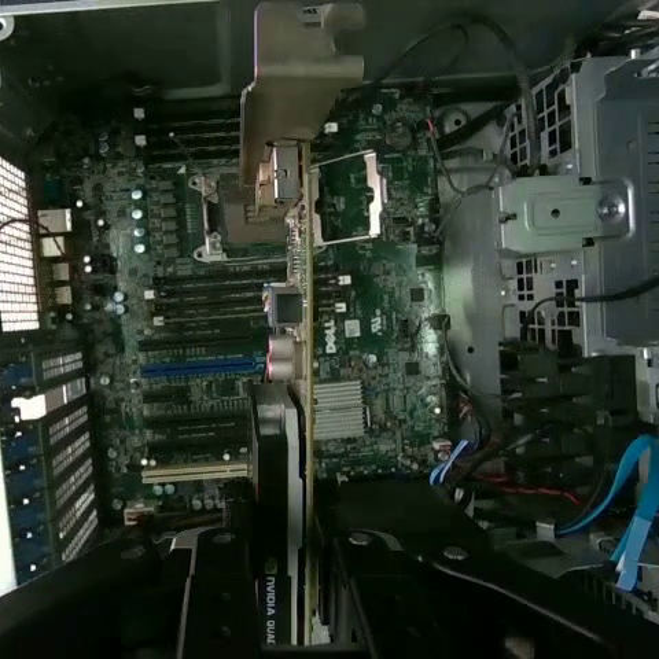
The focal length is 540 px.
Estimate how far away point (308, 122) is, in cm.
13.5
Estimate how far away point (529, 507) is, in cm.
37.0
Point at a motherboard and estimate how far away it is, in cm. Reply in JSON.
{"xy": [165, 275], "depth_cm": 42.4}
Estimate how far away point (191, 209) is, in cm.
42.2
